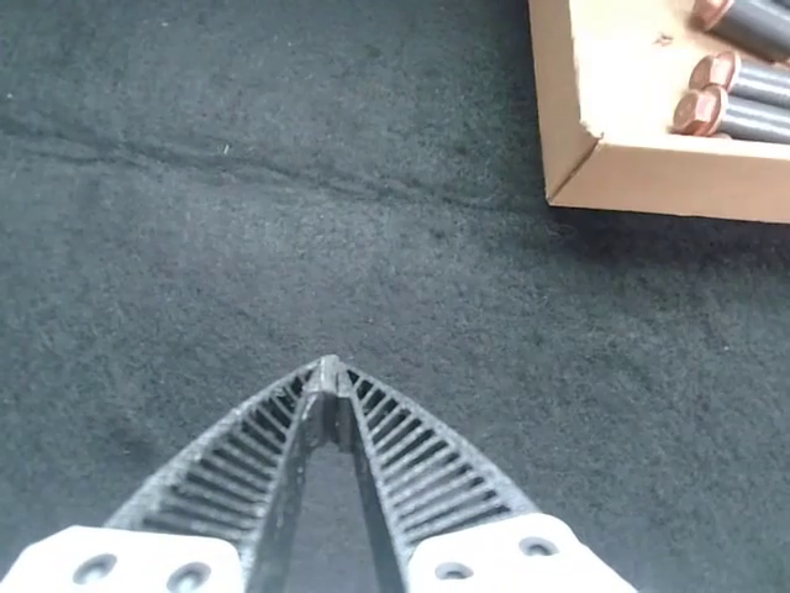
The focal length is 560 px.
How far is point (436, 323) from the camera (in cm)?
17.8
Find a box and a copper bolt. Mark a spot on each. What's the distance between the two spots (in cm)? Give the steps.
Box: at (615, 61), depth ≈ 21.7 cm
Copper bolt: at (700, 108), depth ≈ 19.5 cm
Offset in the image plane ≈ 3.2 cm
Depth offset = 21.7 - 19.5 = 2.2 cm
Total distance = sqrt(offset in the image plane^2 + depth offset^2) = sqrt(3.2^2 + 2.2^2) = 3.9 cm
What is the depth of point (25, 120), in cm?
18.2
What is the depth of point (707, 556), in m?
0.16
